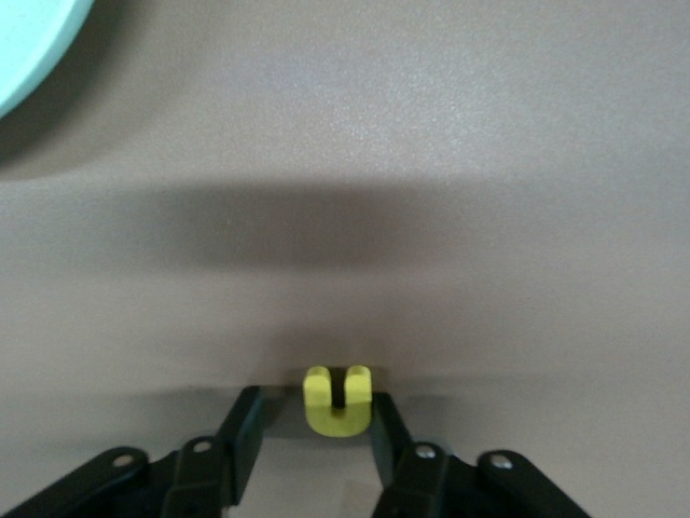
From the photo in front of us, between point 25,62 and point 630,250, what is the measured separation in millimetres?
190

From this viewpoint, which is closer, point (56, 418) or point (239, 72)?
point (239, 72)

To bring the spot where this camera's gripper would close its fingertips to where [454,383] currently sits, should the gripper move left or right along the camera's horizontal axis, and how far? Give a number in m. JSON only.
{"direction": "right", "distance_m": 0.050}

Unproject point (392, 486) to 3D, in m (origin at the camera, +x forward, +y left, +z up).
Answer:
(0.093, -0.010, -0.051)

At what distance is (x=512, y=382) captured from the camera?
150mm

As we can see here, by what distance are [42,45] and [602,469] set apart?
0.228 meters

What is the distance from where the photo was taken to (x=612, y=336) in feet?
0.476

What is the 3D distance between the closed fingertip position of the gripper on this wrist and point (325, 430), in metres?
0.016

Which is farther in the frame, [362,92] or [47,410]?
[47,410]

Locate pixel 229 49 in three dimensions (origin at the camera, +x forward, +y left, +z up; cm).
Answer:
(13.2, 3.8, 6.7)

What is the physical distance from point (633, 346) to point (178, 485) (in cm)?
15.0

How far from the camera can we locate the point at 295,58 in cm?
13.2

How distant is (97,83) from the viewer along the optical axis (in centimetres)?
13.5

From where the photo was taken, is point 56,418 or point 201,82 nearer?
point 201,82

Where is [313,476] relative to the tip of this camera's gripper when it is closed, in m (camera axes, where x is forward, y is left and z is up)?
(-0.003, 0.003, -0.024)

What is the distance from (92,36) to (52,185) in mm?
51

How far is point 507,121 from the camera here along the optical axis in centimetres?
13.3

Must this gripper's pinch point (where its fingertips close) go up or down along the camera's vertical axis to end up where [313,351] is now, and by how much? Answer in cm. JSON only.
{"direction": "up", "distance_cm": 2.7}

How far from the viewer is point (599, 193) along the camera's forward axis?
0.446ft

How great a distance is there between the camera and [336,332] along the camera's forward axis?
5.87 inches

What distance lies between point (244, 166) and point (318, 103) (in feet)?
0.105

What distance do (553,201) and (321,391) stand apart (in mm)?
101

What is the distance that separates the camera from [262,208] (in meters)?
0.141

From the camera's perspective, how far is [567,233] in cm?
13.9

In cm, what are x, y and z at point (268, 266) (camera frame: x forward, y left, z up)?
(14.5, 2.7, -0.2)
